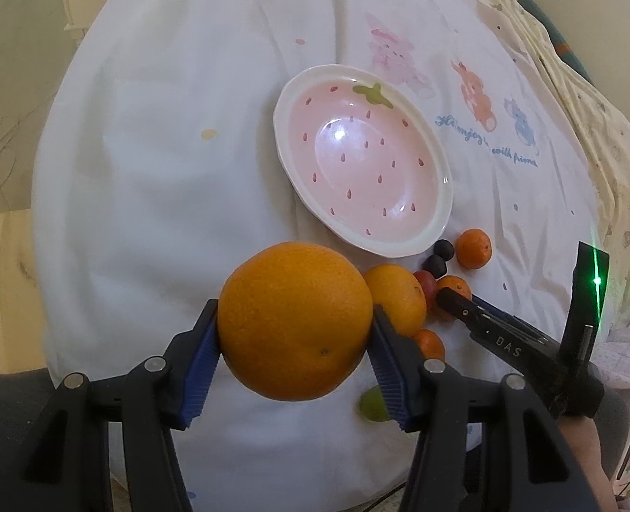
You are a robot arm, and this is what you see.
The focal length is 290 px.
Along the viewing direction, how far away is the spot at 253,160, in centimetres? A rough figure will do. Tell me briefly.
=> The z-distance from the camera to the spot at 253,160 is 20 cm.
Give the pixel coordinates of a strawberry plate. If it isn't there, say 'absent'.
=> 429,233
